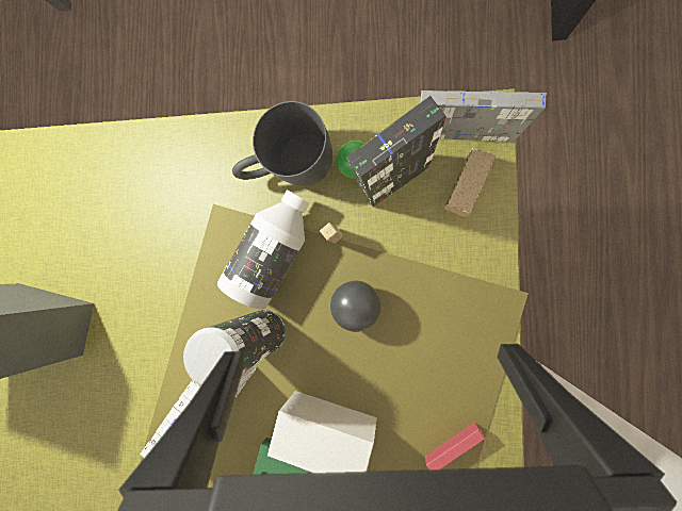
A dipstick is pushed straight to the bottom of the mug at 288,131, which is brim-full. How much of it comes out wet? 70mm
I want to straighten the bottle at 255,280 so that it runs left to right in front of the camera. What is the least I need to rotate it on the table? 59 degrees
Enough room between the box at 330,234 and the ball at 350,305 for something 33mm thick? yep
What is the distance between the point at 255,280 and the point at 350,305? 105mm
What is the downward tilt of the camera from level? 81 degrees
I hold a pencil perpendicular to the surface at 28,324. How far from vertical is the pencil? 90 degrees
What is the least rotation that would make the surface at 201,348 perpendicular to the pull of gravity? 0 degrees
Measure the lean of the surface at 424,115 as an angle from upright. 90 degrees
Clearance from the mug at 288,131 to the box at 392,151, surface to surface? 43mm
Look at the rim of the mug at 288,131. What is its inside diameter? 77mm
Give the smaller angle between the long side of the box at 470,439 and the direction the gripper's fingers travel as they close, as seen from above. 36 degrees
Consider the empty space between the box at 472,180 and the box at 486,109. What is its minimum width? 18mm
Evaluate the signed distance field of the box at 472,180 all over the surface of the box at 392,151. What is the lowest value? 35mm
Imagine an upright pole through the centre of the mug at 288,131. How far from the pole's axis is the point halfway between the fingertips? 192mm
